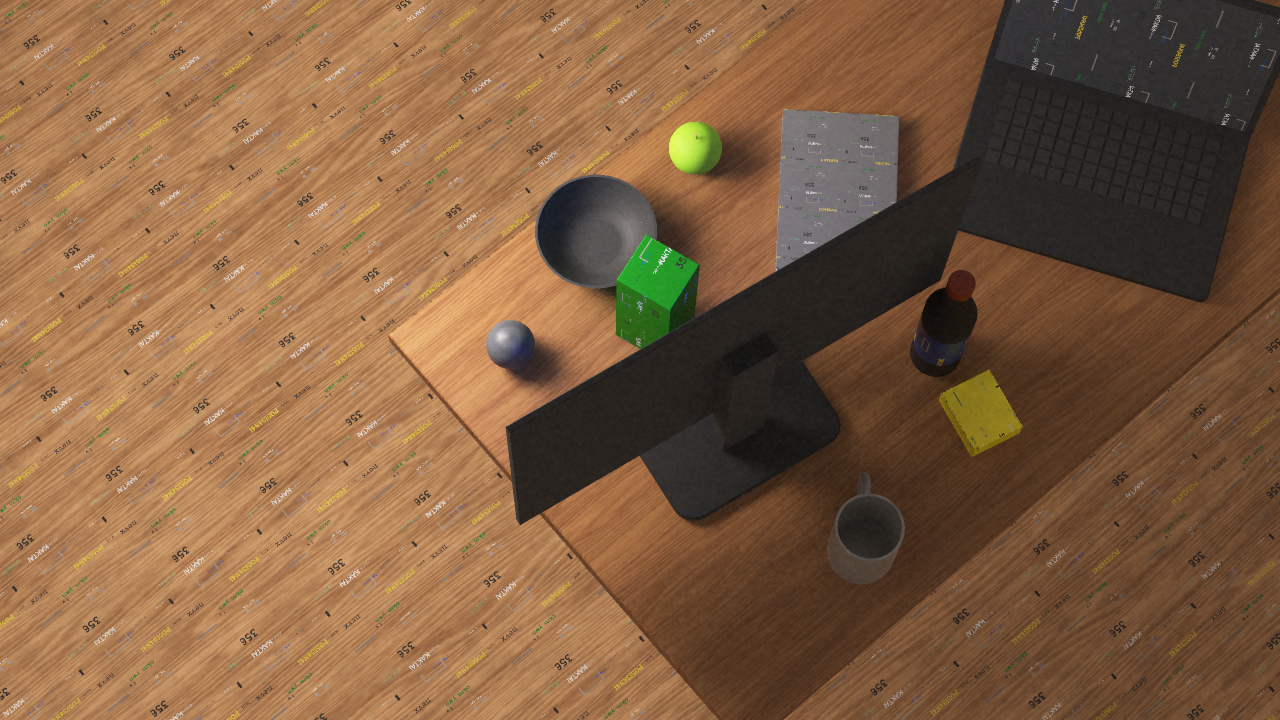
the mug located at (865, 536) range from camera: 2.93 meters
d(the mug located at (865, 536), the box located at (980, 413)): 0.19 meters
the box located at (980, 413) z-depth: 2.95 meters
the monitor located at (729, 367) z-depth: 2.70 meters
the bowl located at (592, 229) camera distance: 3.05 meters
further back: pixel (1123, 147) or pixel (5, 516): Pixel (5, 516)
